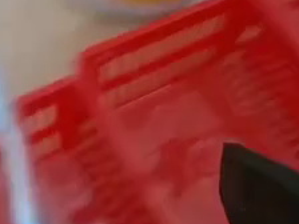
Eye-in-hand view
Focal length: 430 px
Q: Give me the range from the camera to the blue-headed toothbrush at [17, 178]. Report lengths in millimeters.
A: 179 mm
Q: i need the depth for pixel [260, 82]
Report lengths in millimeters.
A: 272 mm
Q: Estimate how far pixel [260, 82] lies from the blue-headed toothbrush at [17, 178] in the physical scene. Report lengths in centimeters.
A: 15.8 cm
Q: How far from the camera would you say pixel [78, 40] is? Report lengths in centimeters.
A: 28.3 cm
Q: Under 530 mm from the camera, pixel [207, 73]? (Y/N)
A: Y
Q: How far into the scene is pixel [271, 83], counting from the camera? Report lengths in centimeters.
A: 26.5 cm
